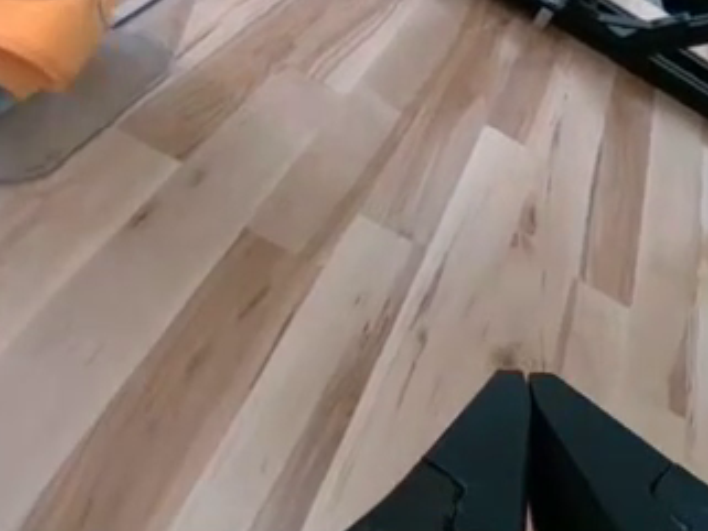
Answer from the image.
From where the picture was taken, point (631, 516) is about 6.0 cm away.
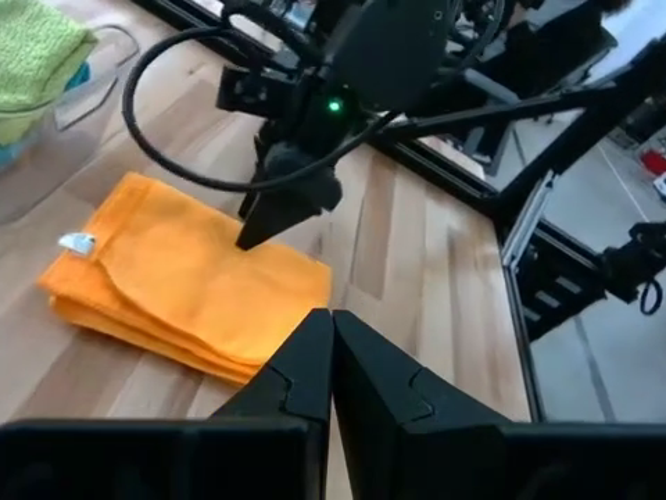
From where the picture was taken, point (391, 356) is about 7.9 cm away.
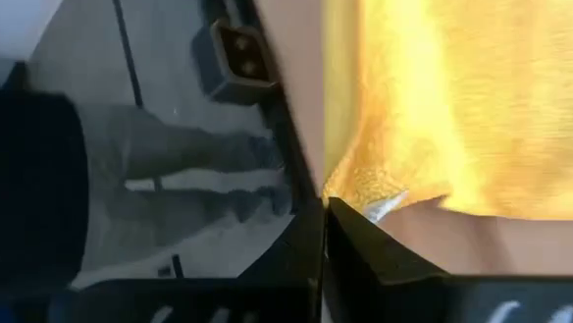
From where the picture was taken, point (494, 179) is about 14.9 cm away.
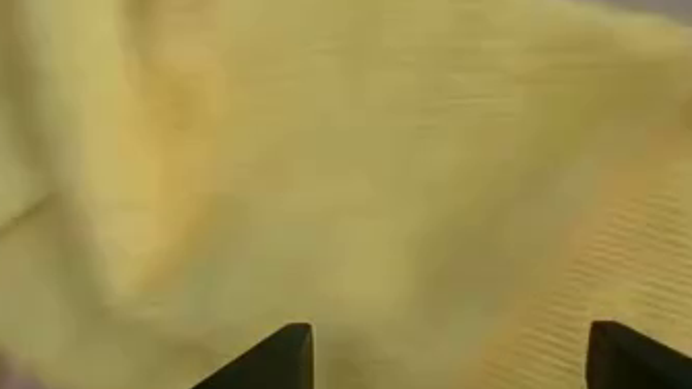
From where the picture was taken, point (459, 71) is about 15.3 cm away.
